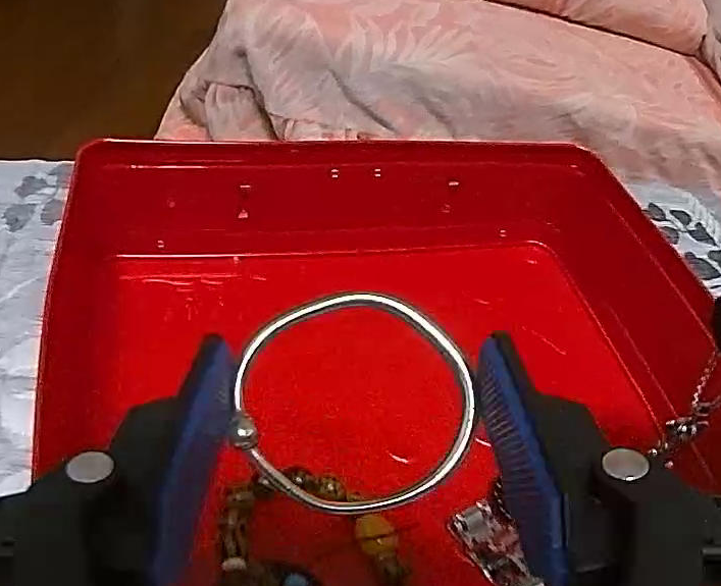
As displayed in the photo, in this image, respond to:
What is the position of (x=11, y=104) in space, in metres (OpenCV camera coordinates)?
(-0.775, -0.388, 1.186)

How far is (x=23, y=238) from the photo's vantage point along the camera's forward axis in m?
0.28

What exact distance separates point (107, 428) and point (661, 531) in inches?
8.06

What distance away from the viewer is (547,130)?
0.70 metres

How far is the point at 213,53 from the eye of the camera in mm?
700

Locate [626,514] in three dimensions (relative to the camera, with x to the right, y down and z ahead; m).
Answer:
(0.034, 0.030, 0.073)

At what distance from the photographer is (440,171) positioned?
0.29 metres

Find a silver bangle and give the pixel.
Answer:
[356,402]

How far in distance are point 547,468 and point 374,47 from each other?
660mm

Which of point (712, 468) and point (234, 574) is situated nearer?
point (234, 574)

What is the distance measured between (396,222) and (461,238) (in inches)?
1.64

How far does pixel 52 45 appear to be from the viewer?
139.4 centimetres

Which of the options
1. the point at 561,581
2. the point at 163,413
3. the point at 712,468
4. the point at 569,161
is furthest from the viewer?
the point at 569,161

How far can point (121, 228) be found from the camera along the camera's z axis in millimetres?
270

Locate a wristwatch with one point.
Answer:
(518, 571)

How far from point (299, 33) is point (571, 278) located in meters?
0.48

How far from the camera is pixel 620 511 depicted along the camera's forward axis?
0.07 m

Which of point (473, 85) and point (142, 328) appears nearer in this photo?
point (142, 328)

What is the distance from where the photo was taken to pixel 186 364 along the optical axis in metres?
0.26

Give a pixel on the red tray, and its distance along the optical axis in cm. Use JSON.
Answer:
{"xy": [336, 195], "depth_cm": 28.8}
